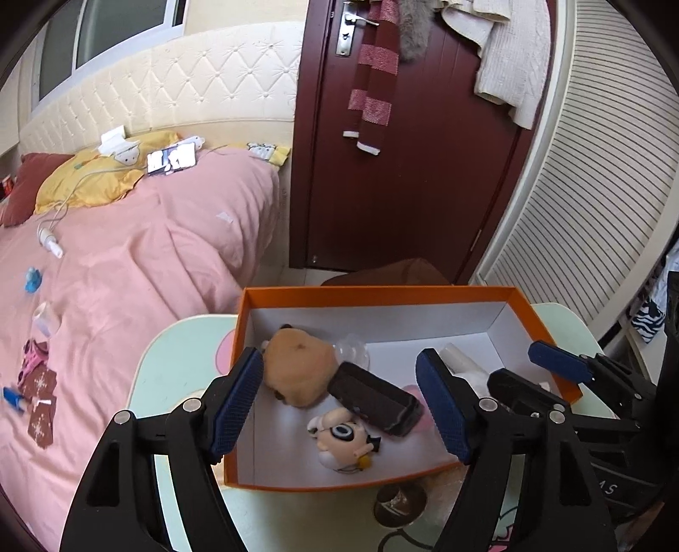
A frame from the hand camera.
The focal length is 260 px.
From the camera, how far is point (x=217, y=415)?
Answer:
0.068m
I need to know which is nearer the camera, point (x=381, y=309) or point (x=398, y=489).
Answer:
point (x=398, y=489)
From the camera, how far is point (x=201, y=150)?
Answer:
0.651m
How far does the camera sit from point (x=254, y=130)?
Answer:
0.681m
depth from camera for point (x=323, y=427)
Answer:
0.138m
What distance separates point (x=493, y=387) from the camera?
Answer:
0.120m
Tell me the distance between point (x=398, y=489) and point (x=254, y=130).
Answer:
0.876m
